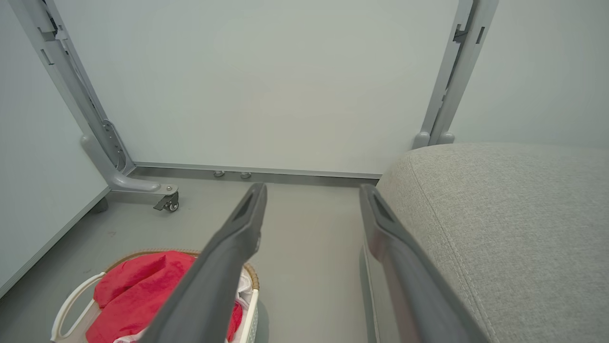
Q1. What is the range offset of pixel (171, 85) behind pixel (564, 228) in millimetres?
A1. ~410 millimeters

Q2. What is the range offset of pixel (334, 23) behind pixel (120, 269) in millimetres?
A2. ~123 millimeters

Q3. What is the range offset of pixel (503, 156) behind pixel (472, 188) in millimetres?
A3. ~44 millimeters

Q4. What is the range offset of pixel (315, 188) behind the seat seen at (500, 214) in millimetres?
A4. ~559 millimeters

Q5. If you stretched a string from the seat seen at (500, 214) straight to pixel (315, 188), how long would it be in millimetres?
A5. ~587 millimeters

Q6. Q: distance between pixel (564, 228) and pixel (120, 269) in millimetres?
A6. ~619 millimeters

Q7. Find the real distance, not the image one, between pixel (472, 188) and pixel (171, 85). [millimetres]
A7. ~720 millimeters

